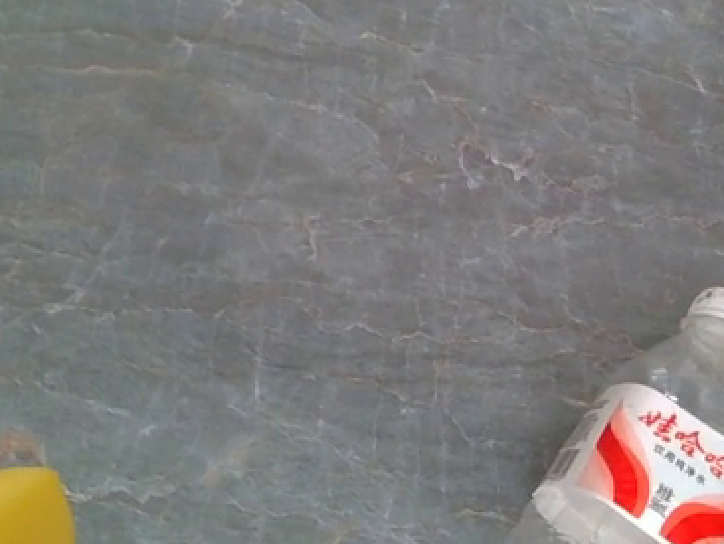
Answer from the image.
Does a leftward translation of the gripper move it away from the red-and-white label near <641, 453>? yes
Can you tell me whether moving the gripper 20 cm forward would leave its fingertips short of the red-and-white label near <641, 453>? no
